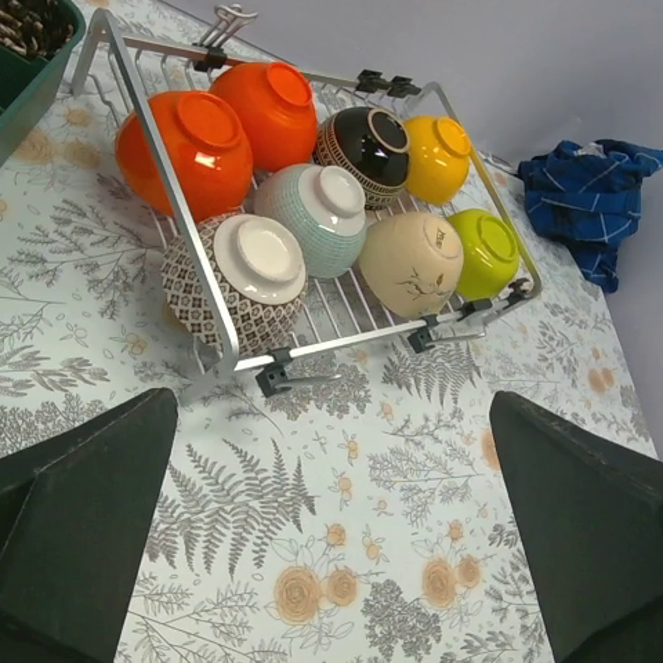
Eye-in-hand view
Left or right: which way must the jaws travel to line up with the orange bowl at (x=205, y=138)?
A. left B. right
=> A
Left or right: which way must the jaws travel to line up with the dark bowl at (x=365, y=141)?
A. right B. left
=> A
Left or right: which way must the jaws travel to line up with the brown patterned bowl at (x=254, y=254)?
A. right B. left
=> B
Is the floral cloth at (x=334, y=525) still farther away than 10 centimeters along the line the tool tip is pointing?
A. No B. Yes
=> A
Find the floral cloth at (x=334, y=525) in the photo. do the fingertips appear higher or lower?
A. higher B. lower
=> A
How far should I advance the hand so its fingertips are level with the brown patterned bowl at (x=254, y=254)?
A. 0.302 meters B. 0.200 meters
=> B
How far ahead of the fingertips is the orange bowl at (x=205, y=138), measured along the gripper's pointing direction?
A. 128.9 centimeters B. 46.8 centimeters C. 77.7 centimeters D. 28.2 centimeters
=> D
